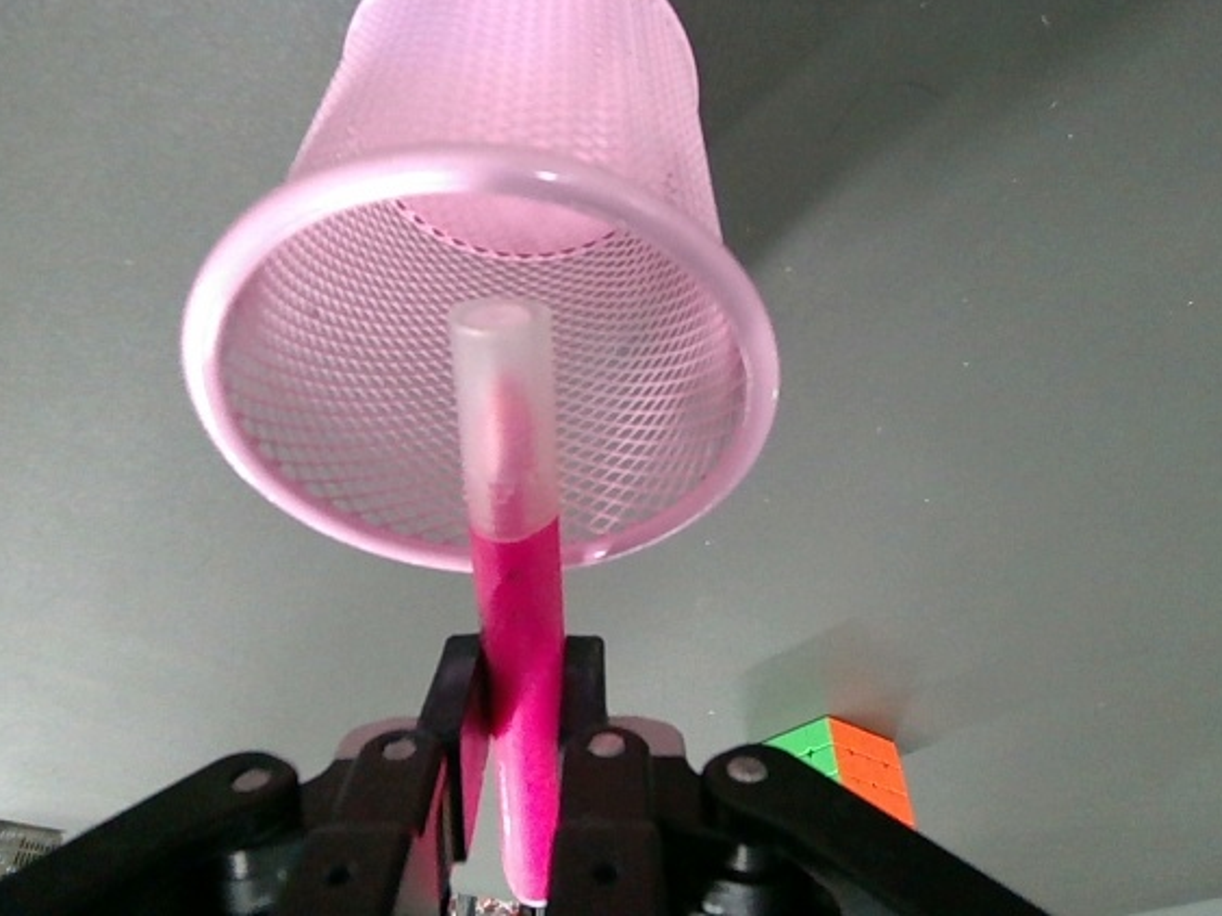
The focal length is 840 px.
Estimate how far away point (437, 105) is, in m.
0.11
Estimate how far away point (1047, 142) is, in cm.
19.8
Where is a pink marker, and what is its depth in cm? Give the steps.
Pixel: (513, 591)
Opposite edges: (479, 602), (563, 596)
Size in pixels = √((563 − 479)² + (602 − 596)²) = 84 px
Physical size ≈ 1.4 cm
Depth = focal length × physical size ÷ size in pixels = 840 × 1.4 ÷ 84 = 14.0 cm
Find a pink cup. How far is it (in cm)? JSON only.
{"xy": [487, 244], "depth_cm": 21.1}
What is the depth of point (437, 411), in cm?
17.7
